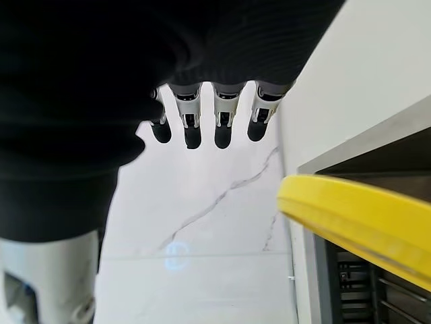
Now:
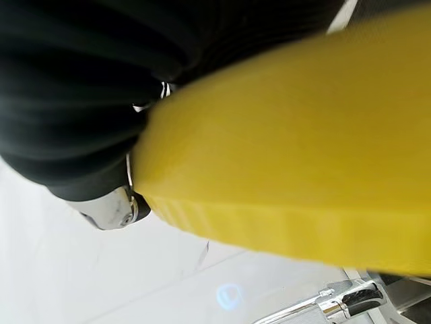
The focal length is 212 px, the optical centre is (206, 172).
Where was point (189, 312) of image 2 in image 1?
[132, 292]
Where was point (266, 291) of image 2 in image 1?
[217, 299]
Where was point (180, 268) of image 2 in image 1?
[138, 245]
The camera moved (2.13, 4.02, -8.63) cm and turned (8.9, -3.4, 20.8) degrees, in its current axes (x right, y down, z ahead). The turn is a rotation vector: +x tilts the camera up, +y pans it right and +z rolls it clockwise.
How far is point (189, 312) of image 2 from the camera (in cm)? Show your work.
Match in image 1: (132, 292)
Lens distortion: small
Without the rotation = (132, 292) rotated by (-8.9, 3.4, -20.8) degrees = (196, 357)
Disparity in y = 357 - 312 = 45 px
Pixels from centre = 357 - 172 = 185 px
Depth = (focal length * move down - pixels from centre * move ahead) / disparity = (212 * 4.02 - 185 * (-8.63)) / 45 = (852.24 - (-1596.55)) / 45 = 2448.79 / 45 = 54.4 cm
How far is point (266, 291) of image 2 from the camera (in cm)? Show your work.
Match in image 1: (217, 299)
Lens distortion: small
Without the rotation = (217, 299) rotated by (-8.9, 3.4, -20.8) degrees = (288, 333)
Disparity in y = 333 - 291 = 42 px
Pixels from centre = 333 - 172 = 161 px
Depth = (focal length * move down - pixels from centre * move ahead) / disparity = (212 * 4.02 - 161 * (-8.63)) / 42 = (852.24 - (-1389.43)) / 42 = 2241.67 / 42 = 53.4 cm
